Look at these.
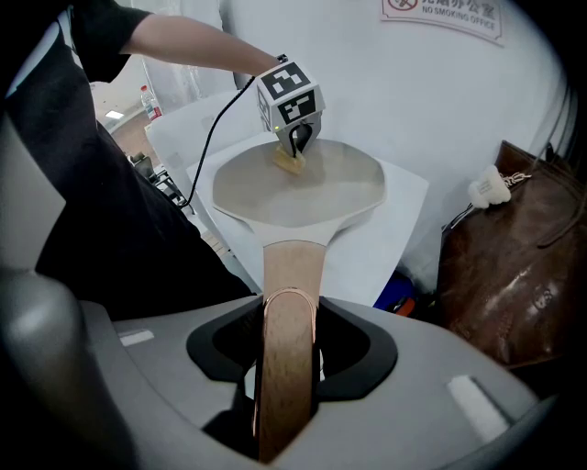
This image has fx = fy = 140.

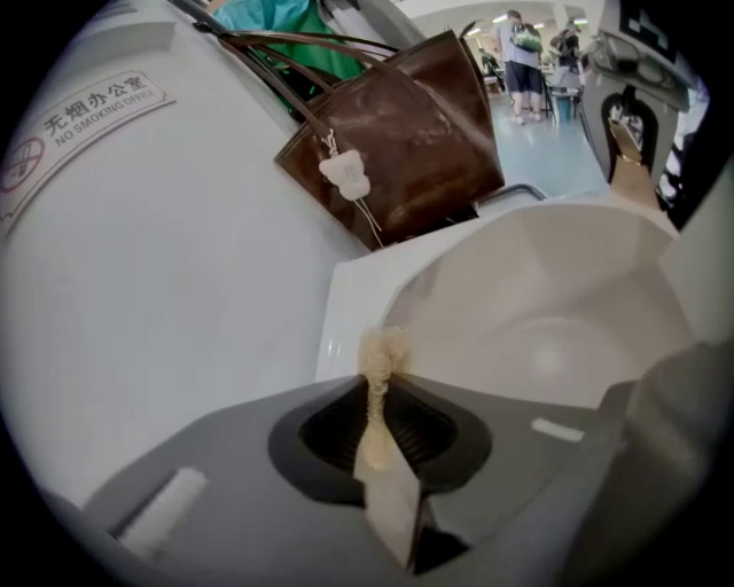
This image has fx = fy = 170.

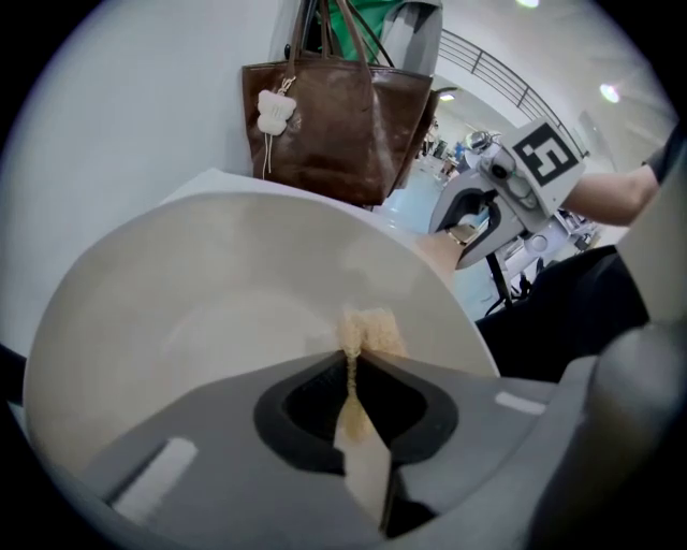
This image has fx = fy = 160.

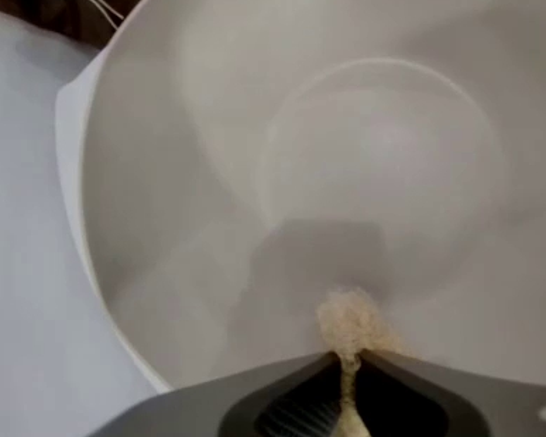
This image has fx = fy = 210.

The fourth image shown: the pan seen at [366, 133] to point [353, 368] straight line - 5.6 in
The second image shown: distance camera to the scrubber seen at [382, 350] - 4.4 in
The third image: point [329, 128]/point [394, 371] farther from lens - point [329, 128]
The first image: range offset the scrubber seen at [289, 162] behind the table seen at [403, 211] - 4.2 in
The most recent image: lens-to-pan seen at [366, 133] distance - 5.1 in
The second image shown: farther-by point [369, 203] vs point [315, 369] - 2.6 in
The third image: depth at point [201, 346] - 4.6 in
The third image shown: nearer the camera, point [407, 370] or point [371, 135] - point [407, 370]
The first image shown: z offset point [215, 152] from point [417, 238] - 6.8 in
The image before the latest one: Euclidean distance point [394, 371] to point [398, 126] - 14.1 in
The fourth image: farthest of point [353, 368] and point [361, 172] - point [361, 172]
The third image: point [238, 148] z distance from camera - 9.9 in
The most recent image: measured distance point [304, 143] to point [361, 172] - 1.7 in
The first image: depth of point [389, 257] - 6.3 in
